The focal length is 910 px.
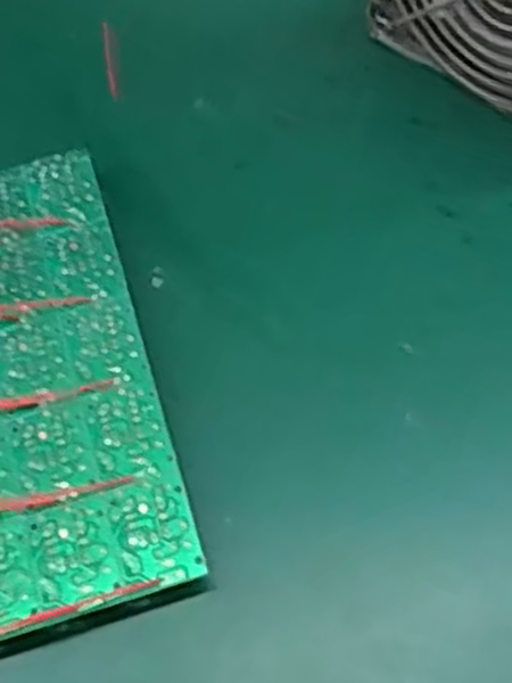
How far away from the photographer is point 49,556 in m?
0.28

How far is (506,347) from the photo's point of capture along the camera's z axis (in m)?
0.39

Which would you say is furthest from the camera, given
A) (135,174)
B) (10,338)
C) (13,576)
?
(135,174)

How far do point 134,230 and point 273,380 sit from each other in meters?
0.09

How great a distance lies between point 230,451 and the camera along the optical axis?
1.303 ft

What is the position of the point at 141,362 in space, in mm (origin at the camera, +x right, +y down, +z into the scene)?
(-39, 7, 309)

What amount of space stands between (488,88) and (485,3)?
40 millimetres

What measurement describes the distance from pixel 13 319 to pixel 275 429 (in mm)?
132

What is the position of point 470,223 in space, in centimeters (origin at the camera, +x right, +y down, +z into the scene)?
(8.6, -4.7, 36.7)

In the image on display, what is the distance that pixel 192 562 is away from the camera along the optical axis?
0.28m

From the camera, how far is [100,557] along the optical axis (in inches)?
10.93

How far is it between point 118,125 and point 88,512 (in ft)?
0.55

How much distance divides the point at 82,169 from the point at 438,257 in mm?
147

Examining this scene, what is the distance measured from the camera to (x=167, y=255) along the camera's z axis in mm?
345

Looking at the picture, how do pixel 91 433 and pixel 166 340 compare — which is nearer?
pixel 91 433

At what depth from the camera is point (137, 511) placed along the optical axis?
0.28 meters

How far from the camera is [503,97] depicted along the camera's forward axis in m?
0.37

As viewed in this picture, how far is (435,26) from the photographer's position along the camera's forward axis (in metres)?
0.37

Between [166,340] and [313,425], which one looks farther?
[313,425]

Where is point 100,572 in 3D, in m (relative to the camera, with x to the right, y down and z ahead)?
(-0.047, 0.070, 0.275)

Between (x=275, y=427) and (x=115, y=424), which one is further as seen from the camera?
(x=275, y=427)

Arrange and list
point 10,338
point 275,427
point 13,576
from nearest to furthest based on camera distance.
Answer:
point 13,576, point 10,338, point 275,427

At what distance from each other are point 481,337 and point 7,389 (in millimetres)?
199
